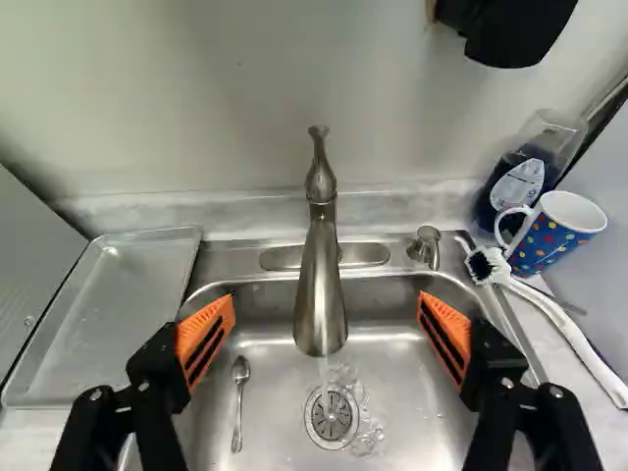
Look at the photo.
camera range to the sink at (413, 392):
50.5 cm
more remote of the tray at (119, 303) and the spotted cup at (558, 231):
the tray
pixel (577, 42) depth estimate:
28.9 cm
